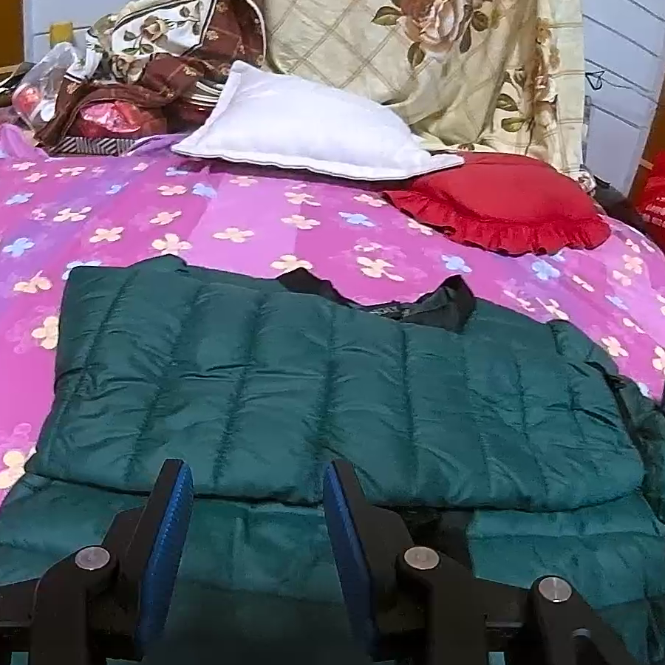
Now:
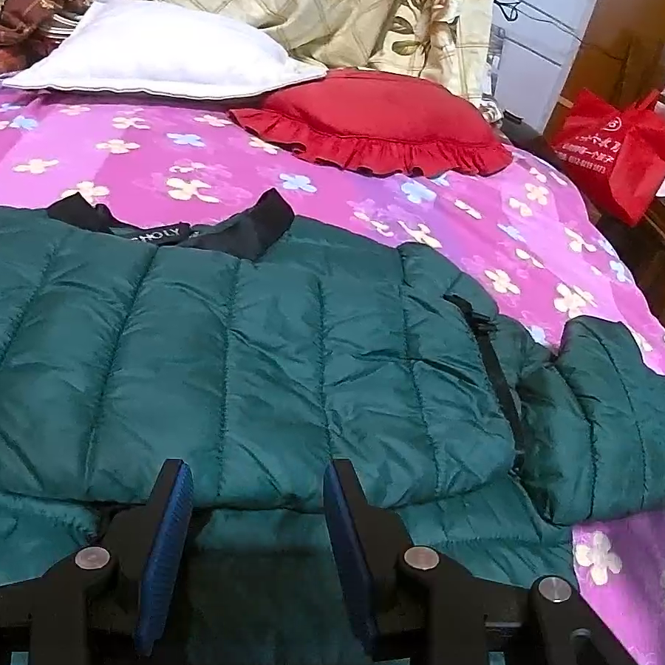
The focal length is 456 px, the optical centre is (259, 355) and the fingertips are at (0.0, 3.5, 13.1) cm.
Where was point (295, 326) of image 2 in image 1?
[506, 386]
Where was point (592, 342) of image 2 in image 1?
out of view
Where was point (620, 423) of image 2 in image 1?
out of view
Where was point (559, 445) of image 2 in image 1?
out of view
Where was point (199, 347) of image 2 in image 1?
[451, 400]
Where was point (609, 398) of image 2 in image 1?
out of view
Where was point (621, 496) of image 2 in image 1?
out of view
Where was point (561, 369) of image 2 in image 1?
out of view
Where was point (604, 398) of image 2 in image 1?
out of view
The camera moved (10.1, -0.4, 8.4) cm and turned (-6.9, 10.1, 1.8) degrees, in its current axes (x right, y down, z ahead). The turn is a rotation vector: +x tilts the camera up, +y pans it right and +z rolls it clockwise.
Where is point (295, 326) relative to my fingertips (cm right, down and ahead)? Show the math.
Same point in image 1: (506, 386)
Lens distortion: too large to triangulate
Depth by eye ≈ 22.7 cm
Right of the camera = (x − centre x) × depth / focal length = (295 − 259) × 22.7 / 456 = 1.8 cm
Down from the camera = (y − centre y) × depth / focal length = (326 − 355) × 22.7 / 456 = -1.4 cm
Offset = (right, down, depth) − fingertips = (1.8, -1.4, 22.7) − (0.0, 3.5, 13.1) = (1.8, -4.9, 9.6) cm
Is that point where the fingertips would close? no
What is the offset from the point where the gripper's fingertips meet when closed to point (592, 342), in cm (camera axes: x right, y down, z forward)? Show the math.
Same point in image 1: out of view, so can't triangulate
Depth by eye ≈ 24.8 cm
Right of the camera ≈ 22.5 cm
Down from the camera ≈ -0.9 cm
Offset = (right, down, depth) − fingertips = (22.5, -0.9, 24.8) − (0.0, 3.5, 13.1) = (22.5, -4.4, 11.7) cm
Is that point where the fingertips would close? no
